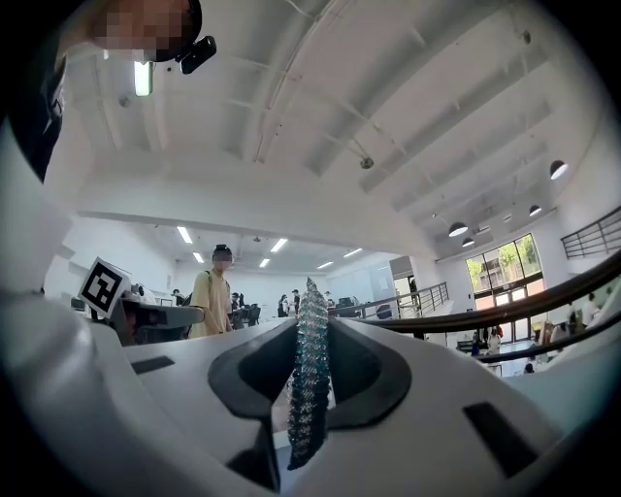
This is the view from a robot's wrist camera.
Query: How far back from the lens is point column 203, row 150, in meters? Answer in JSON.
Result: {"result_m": 1.88}
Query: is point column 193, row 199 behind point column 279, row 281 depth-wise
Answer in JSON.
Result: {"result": false}
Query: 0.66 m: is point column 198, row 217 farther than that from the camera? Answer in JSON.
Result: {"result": true}
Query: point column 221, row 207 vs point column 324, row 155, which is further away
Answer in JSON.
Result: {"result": "point column 324, row 155"}
